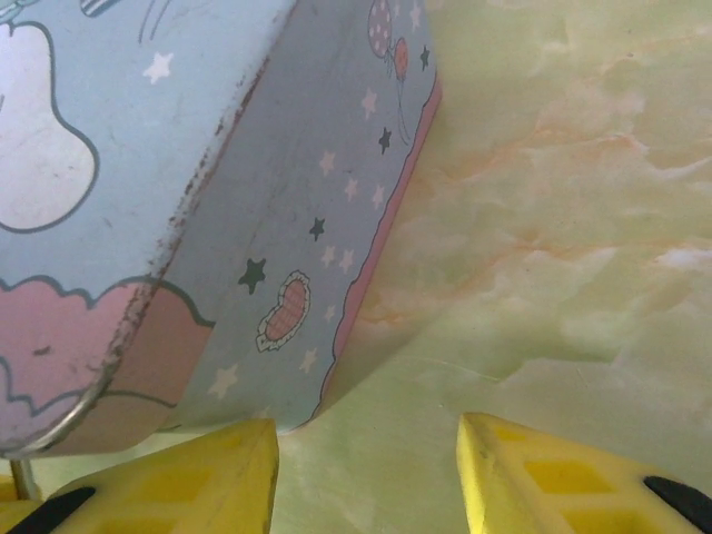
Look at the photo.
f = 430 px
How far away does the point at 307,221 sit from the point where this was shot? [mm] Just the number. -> 81
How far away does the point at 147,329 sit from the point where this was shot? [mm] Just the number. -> 52
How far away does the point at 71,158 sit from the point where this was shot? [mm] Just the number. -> 63
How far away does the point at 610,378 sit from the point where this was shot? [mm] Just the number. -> 97
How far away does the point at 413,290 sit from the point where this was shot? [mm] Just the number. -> 119
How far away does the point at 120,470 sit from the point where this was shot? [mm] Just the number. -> 70
